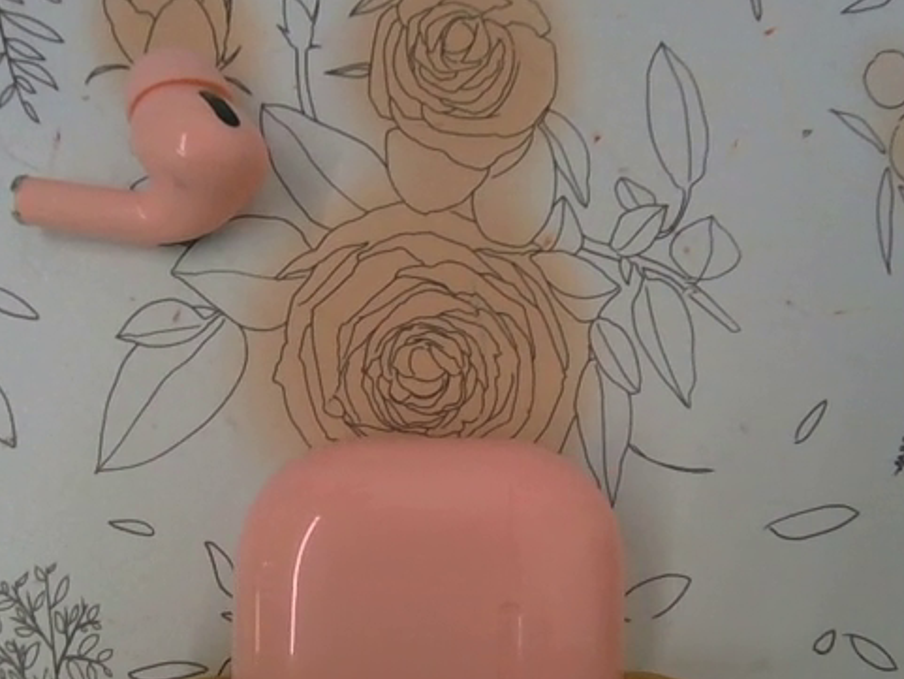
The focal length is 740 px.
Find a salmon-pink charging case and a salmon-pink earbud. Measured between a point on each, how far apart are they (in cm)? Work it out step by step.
Salmon-pink charging case: at (427, 614), depth ≈ 7.9 cm
Salmon-pink earbud: at (205, 160), depth ≈ 8.5 cm
Offset in the image plane ≈ 5.7 cm
Depth offset = 8.5 - 7.9 = 0.6 cm
Straight-line distance = √(offset in the image plane² + depth offset²) = √(5.7² + 0.6²) = 5.7 cm
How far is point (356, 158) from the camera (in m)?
0.100
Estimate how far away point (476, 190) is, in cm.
10.1
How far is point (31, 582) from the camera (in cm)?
9.5
